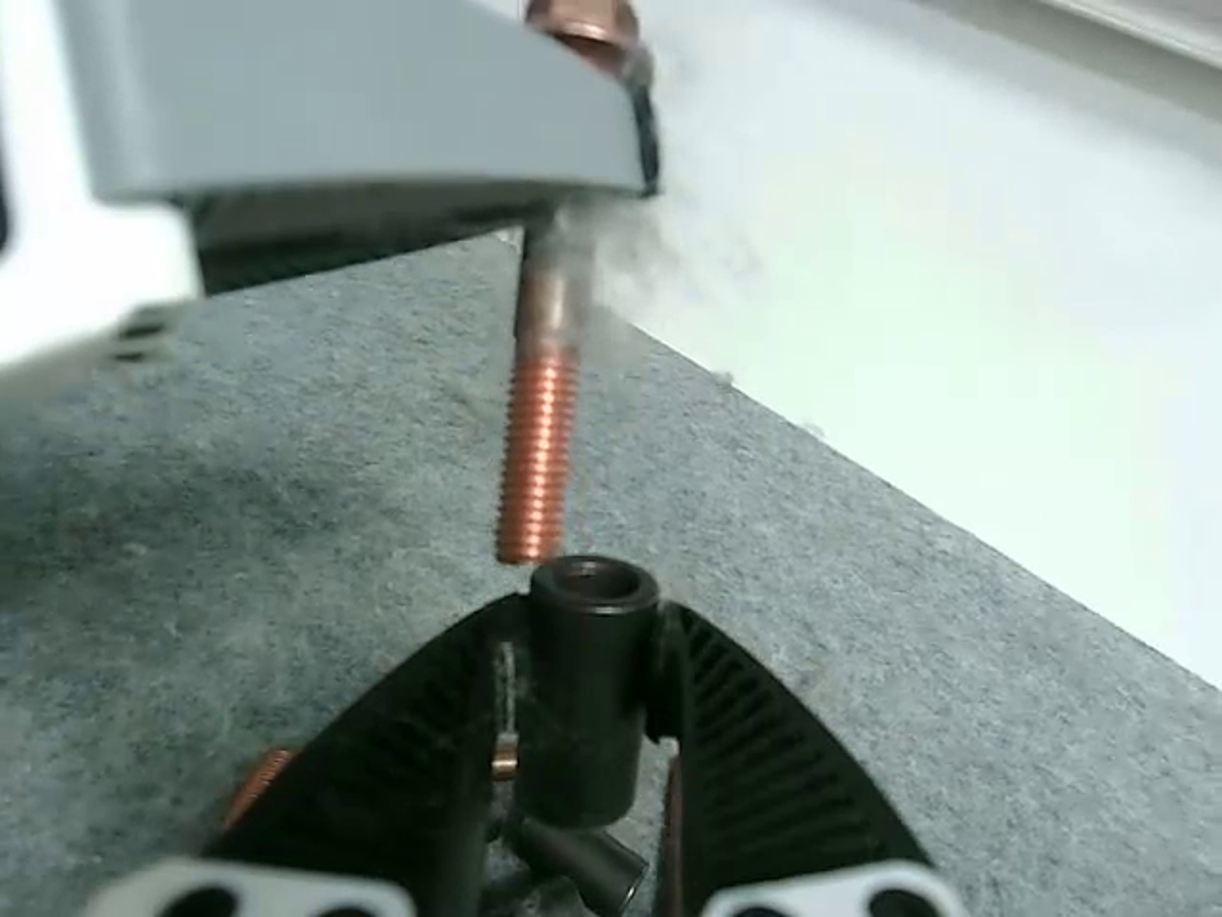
width of the black sleeve near (589, 677) (cm)	2
the black sleeve near (589, 677) tip-to-tip length (cm)	4
farther item, the black sleeve near (589, 677) vs the dark sleeve near (594, 866)	dark sleeve
est. distance the black sleeve near (589, 677) to the dark sleeve near (594, 866) (cm)	12
